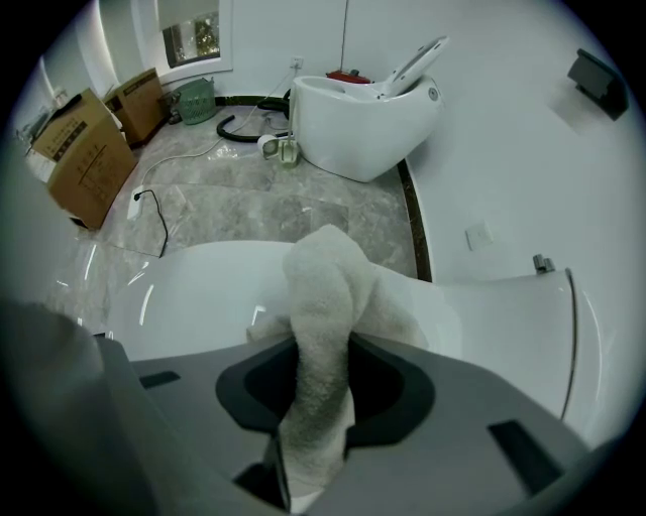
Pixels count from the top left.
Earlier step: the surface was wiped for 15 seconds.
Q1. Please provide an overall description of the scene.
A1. A gripper holds a bunched off-white cloth over a smooth, glossy white surface in a white-walled room. Beyond it, a white toilet-like fixture stands against the wall, with cables and a green container on the tiled floor nearby. Cardboard boxes are on the left, and a small window is visible at the back.

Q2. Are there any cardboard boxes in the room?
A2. Yes, there are cardboard boxes on the left side of the room.

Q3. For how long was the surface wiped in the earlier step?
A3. The surface was wiped for 15 seconds.

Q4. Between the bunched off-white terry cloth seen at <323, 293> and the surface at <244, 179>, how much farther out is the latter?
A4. The additional distance from the camera to the surface at <244, 179>, beyond the bunched off-white terry cloth seen at <323, 293>, is 55.5cm.

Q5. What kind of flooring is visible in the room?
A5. The floor is covered with glossy grey tiles that have a marble-like pattern.

